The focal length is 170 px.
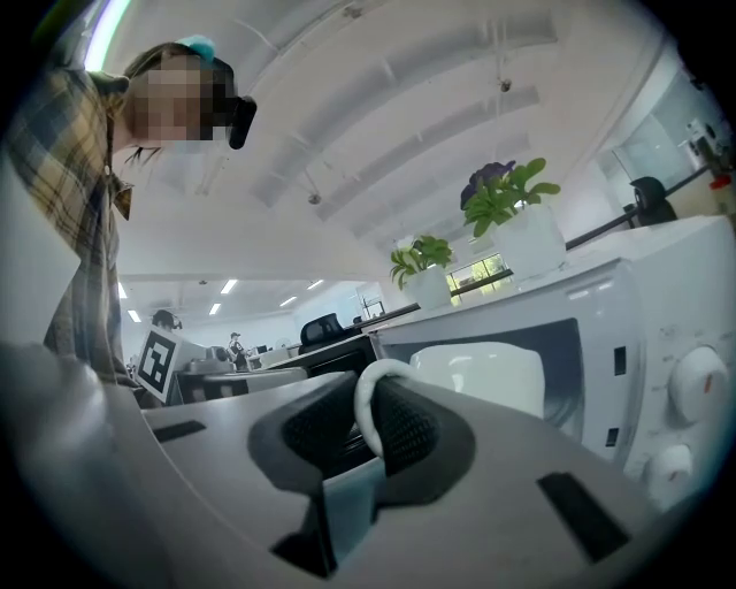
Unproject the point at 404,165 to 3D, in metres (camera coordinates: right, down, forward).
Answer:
(0.690, -2.466, 2.924)

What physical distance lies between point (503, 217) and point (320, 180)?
10.832ft

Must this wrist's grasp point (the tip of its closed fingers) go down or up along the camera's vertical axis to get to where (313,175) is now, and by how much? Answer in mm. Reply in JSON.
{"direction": "up", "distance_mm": 2001}

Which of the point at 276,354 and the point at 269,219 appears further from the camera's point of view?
the point at 269,219

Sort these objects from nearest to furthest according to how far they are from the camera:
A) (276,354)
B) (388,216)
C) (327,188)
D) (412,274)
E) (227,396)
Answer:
(227,396)
(412,274)
(276,354)
(327,188)
(388,216)

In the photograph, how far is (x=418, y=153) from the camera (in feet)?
8.916

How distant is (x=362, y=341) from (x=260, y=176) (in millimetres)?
3080

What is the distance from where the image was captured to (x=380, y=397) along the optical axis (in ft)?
0.313

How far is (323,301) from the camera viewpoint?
5.203 m

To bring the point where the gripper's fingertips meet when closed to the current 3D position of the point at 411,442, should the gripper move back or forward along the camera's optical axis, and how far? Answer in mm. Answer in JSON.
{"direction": "back", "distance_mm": 41}

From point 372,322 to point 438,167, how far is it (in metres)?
3.802

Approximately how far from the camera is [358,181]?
301.6 centimetres

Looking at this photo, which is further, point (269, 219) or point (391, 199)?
point (391, 199)

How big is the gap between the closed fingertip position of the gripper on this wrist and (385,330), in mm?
184

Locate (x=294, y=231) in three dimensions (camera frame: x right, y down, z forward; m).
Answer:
(-1.501, -1.190, 3.243)

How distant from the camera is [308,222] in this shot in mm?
3509

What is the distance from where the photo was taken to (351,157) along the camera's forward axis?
2475mm

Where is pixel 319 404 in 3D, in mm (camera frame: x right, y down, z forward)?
(-23, 53, 70)

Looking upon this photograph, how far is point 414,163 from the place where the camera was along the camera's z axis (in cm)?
294.8

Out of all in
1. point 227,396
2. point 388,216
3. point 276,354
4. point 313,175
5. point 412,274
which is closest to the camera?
point 227,396

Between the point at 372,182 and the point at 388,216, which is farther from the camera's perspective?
the point at 388,216

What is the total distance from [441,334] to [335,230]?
4334 mm

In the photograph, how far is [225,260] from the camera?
2.138m

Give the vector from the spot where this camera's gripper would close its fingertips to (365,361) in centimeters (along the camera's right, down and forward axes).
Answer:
(0.0, 7.6, 19.3)

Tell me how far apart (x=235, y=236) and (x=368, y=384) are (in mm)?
3161

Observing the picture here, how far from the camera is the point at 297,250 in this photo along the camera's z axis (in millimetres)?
3301

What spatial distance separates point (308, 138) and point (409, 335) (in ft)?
9.566
